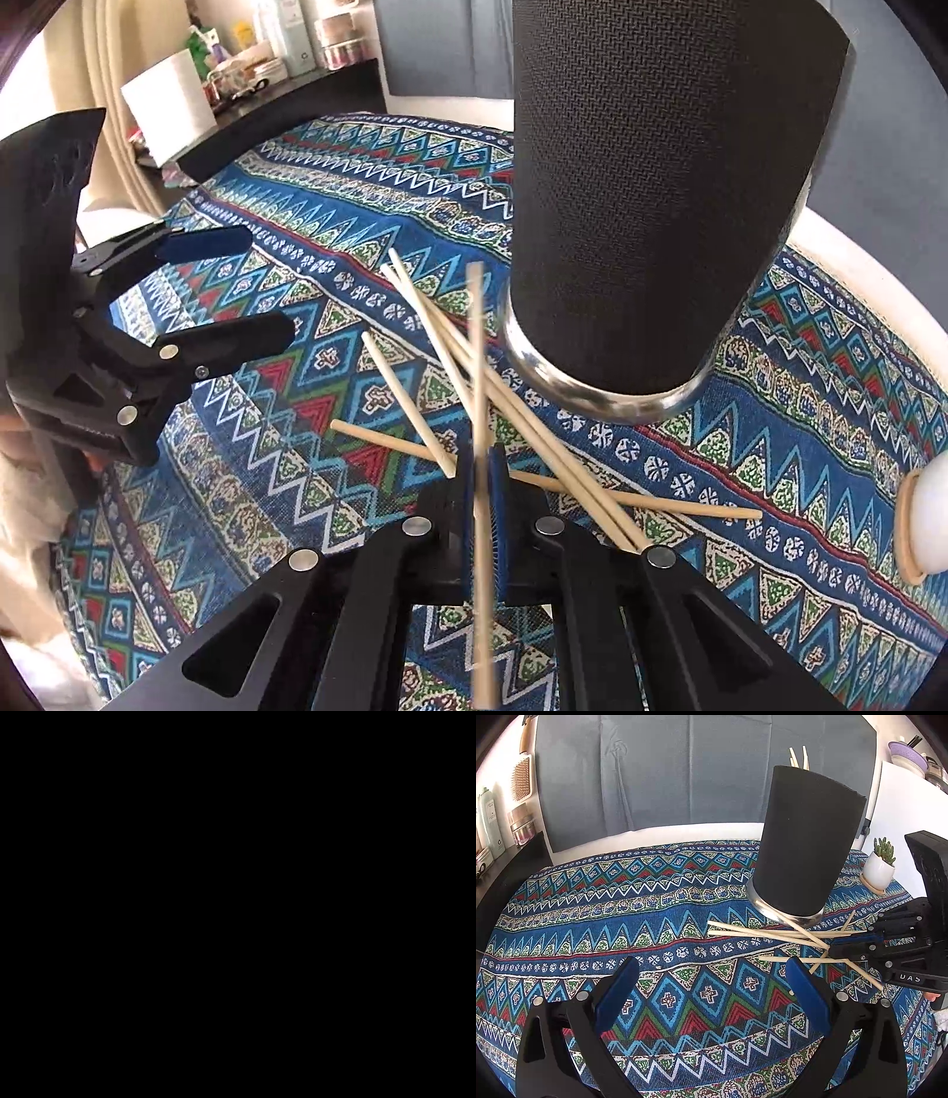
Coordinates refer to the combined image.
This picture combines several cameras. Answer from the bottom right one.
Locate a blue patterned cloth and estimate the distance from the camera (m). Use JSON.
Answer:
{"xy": [623, 915], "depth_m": 0.192}

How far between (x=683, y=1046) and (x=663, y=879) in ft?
0.69

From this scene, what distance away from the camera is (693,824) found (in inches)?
16.67

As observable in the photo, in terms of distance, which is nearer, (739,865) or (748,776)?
(739,865)

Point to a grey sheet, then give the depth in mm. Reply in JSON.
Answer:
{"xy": [682, 767], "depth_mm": 314}

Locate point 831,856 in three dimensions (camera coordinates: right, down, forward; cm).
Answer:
(11.6, -4.9, 14.2)

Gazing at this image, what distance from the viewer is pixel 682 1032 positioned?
110mm

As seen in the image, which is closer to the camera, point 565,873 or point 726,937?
point 726,937

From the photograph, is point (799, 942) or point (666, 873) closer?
point (799, 942)

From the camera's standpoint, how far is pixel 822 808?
0.12m

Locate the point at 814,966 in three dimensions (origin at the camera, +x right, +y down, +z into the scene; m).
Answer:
(0.103, 0.059, 0.155)

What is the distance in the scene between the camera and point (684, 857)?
0.29 meters

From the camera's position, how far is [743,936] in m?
0.18

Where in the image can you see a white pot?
[880,868]

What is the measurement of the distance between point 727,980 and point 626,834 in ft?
1.32

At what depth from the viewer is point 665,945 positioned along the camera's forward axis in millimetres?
169

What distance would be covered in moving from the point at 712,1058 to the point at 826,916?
218mm

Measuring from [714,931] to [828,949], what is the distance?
0.399 feet

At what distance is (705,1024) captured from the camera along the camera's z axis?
4.60 inches

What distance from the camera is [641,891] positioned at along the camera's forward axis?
22.7 centimetres

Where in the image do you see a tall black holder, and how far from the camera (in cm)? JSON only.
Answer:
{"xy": [803, 848], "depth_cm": 14.8}
